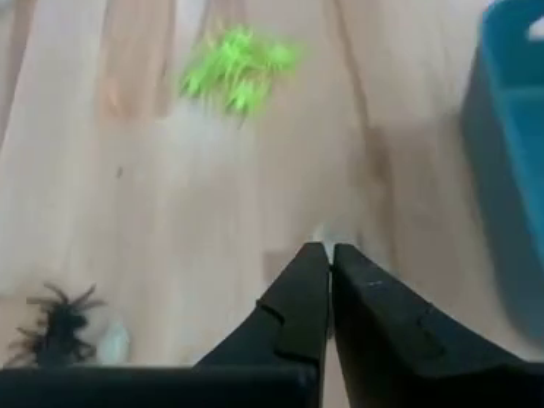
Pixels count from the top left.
Depth of the lime spiders at pixel 236,69 from the viewer? 10.3 inches
Estimate the distance from the camera to the spot at 157,50. 10.7 inches
From the camera, how far is the spot at 129,133? 9.7 inches
Tell me if the spot at 325,179 is beyond 7 inches from the camera. Answer yes or no. yes
Roughly how far is the spot at 157,50 from the spot at 129,133 in the actual scene? 2.3 inches
What depth does the camera see the spot at 458,274 at? 8.1 inches
